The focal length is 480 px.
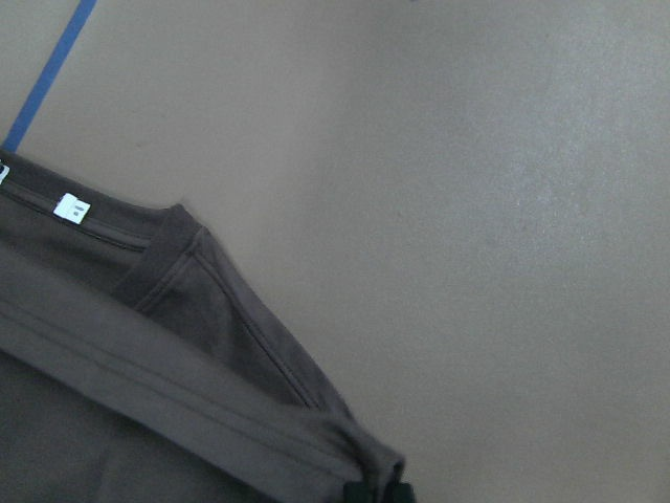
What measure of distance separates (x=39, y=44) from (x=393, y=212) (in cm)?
23.9

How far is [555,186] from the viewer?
24.7 centimetres

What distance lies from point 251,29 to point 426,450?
24.6 cm

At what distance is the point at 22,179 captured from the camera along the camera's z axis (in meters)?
0.273

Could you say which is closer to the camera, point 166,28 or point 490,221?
point 490,221

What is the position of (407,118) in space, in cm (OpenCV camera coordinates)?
(3.9, -7.1, 26.1)

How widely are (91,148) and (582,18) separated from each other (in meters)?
0.283

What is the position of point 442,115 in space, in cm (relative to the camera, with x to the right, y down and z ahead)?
(5.7, -7.2, 26.0)

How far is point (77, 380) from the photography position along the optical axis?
21.2cm

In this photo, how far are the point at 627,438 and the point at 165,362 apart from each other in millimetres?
209

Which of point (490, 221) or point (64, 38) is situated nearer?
point (490, 221)

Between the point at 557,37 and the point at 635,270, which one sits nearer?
the point at 635,270

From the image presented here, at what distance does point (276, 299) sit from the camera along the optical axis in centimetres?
24.8

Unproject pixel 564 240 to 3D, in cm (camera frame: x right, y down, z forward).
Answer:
(11.4, -0.5, 24.1)

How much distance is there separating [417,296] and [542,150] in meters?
0.101

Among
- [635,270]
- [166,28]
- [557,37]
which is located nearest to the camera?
[635,270]

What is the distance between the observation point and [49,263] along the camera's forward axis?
262 millimetres

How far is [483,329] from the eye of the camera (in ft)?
0.773

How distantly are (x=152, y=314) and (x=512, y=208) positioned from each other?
0.193m

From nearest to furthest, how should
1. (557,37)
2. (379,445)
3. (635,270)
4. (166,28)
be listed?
(379,445), (635,270), (557,37), (166,28)

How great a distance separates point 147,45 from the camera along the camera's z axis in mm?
286

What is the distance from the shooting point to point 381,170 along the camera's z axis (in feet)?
0.843

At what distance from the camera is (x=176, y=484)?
0.726 feet
